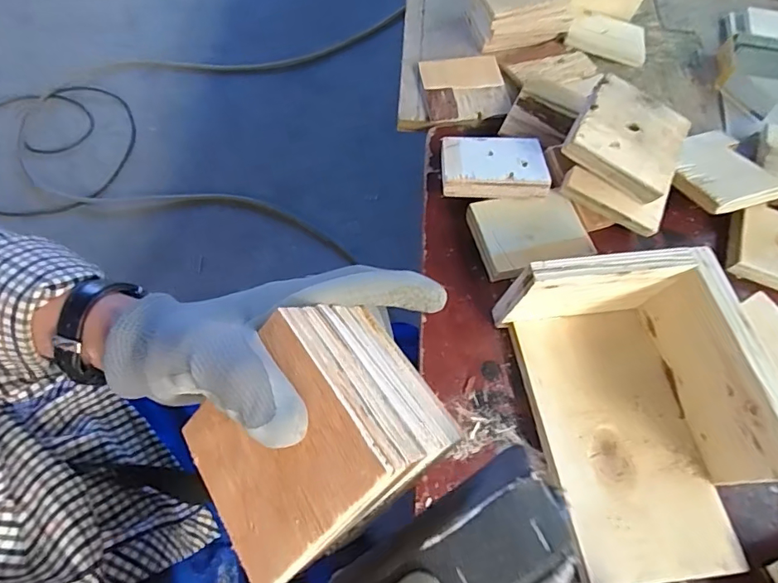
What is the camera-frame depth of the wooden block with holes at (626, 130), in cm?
42.6
